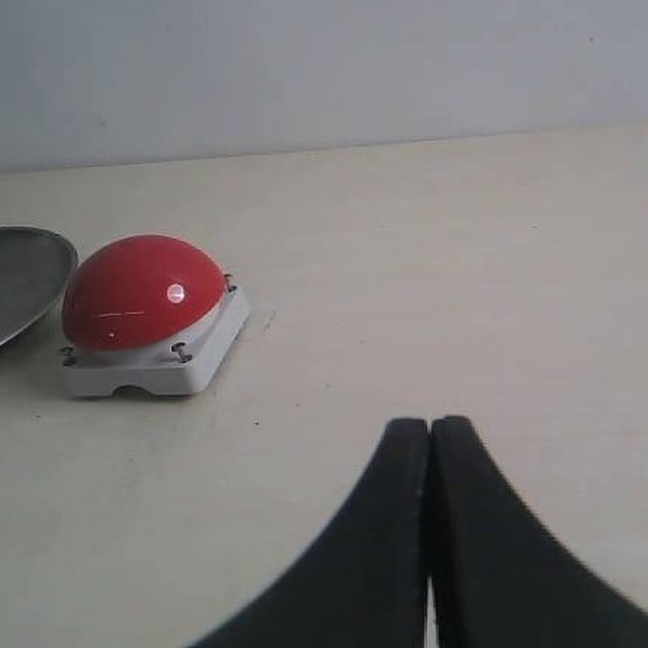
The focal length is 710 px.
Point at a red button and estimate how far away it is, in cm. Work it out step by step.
Location: (141, 292)
Edges: (154, 234), (156, 394)
Apparent size = sqrt((156 - 154)**2 + (394 - 234)**2) = 160 px
Real size ~ 9.2 cm
Distance from the camera = focal length * real size / apparent size = 710 * 9.2 / 160 = 40.8 cm
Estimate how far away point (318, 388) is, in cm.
40.1
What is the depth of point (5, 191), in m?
0.677
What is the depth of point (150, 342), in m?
0.389
